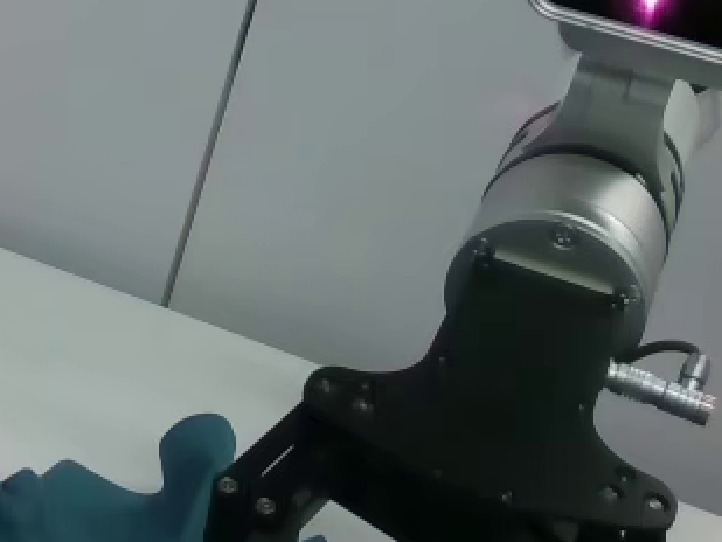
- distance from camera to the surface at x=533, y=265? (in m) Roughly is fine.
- 0.35 m
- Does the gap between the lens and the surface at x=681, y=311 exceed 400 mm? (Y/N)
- Y
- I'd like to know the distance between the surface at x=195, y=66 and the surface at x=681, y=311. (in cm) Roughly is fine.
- 33 cm
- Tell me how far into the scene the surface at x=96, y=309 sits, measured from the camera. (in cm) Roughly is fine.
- 86 cm
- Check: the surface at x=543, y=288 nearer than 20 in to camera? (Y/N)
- Y
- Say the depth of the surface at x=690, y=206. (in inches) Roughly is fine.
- 34 in
